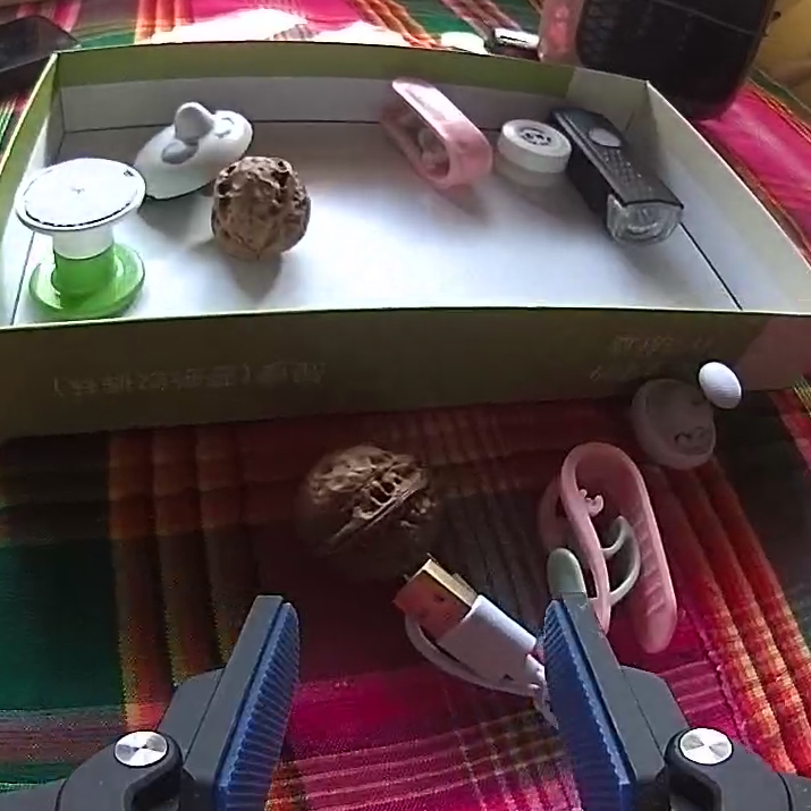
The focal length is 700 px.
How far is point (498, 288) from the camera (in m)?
0.211
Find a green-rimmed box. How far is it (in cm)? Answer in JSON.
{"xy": [346, 312], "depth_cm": 14.0}
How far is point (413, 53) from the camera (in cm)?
23.6
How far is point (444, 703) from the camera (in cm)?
13.3
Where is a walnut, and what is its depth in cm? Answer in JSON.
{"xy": [364, 512], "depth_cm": 13.1}
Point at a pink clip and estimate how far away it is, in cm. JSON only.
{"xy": [421, 121], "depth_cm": 23.3}
